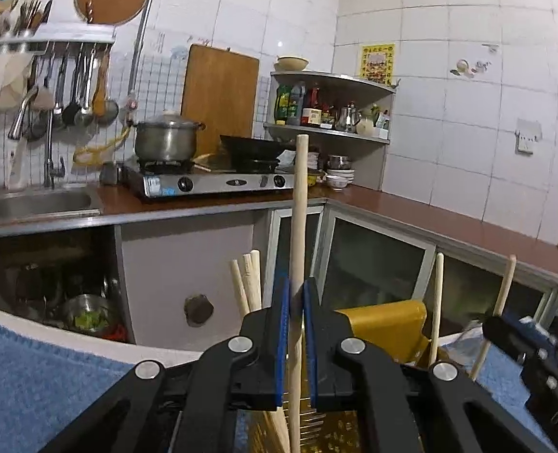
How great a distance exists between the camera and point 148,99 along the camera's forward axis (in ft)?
3.972

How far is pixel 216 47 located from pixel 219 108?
13.34 inches

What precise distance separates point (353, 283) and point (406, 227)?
39.8 centimetres

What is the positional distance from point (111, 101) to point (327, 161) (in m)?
1.290

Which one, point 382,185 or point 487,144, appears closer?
point 487,144

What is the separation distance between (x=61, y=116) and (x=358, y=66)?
174.7 centimetres

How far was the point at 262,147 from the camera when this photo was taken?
1.249 meters

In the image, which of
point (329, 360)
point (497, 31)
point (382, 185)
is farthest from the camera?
point (382, 185)

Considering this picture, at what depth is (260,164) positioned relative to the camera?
4.207ft

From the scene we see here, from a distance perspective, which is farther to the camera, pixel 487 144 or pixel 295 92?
pixel 295 92

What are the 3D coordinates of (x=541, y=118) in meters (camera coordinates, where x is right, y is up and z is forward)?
(1.274, 0.516, 0.950)

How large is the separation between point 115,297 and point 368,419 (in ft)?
3.736

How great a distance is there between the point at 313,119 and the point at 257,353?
1649mm

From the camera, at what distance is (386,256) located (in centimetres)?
116.2

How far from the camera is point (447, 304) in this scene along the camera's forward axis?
100.0 centimetres

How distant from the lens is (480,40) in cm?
109.9

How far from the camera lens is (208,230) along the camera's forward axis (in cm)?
106.4

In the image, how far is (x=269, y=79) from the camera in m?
1.612

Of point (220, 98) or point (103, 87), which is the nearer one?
point (103, 87)

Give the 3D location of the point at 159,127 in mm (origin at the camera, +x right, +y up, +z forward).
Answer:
(-425, 344, 954)

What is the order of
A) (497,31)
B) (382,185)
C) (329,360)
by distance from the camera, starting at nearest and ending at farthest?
(329,360)
(497,31)
(382,185)

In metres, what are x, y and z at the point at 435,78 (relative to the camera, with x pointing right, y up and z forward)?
(0.877, 0.833, 1.364)

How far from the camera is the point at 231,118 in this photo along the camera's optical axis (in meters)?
1.510
